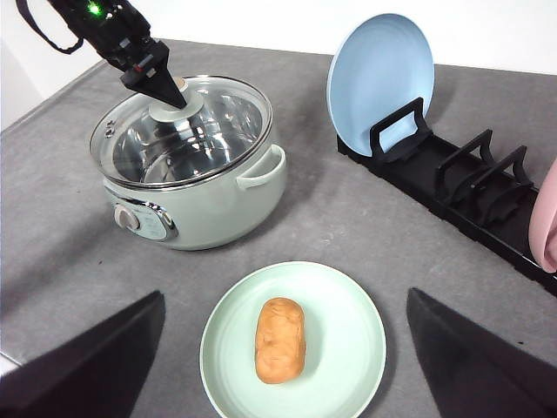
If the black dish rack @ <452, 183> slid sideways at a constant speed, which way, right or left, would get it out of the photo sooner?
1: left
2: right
2: right
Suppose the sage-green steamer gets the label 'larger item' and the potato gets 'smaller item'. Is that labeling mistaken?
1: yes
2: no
2: no
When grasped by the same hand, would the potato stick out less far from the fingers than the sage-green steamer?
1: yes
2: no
1: yes
